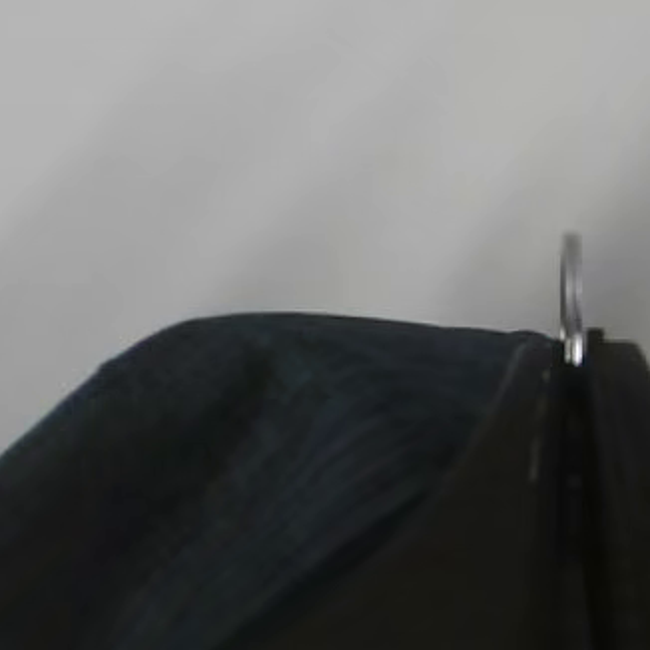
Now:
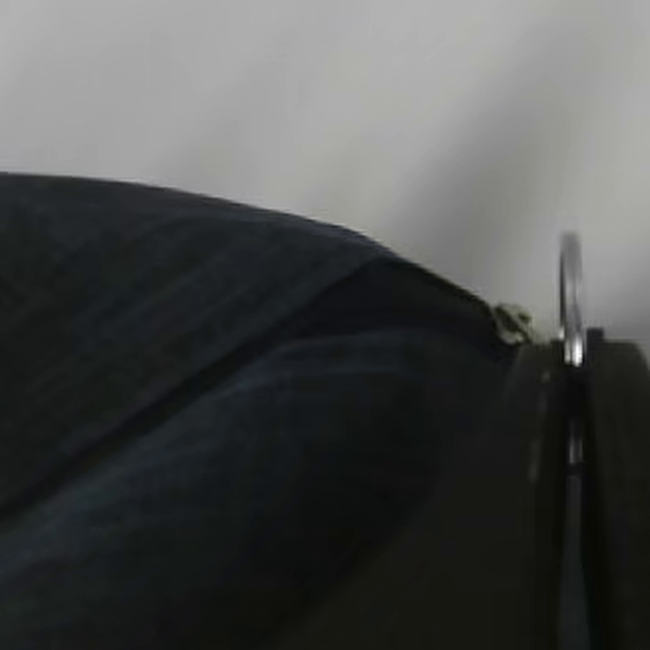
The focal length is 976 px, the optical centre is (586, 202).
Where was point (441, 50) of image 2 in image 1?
[544, 122]
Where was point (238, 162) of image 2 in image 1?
[346, 222]
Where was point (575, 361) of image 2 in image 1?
on the gripper
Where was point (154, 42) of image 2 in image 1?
[261, 102]
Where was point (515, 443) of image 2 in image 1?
on the gripper
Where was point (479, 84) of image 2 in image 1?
[583, 157]
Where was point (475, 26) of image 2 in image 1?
[577, 101]
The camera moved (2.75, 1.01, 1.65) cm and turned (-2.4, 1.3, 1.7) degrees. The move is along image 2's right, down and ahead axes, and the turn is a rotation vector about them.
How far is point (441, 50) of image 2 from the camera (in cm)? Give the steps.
Same point in image 1: (544, 122)
Lens distortion: small
With the camera's turn undone = (544, 122) rotated by (2.4, -1.3, -1.7) degrees = (519, 82)
Disparity in x = 519 - 441 = 78 px
Pixels from centre = 519 - 586 = -67 px
Depth = (focal length * move right - pixels from centre * move ahead) / disparity = (976 * 2.75 - (-67) * 1.65) / 78 = (2684 - (-110.55)) / 78 = 2794.55 / 78 = 35.8 cm
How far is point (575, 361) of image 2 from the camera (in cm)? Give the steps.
Same point in image 1: it moves with the camera, so can't triangulate
Depth by eye: about 10.9 cm
